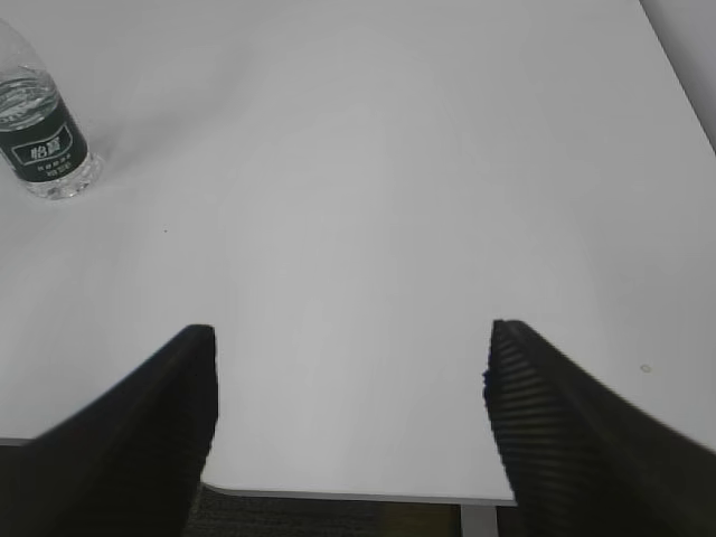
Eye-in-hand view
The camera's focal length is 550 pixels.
The off-center distance of the bottle from the gripper centerline is 8 inches to the left.
Ignoring sideways offset, the bottle is ahead of the fingertips along the tool axis by 11 inches.
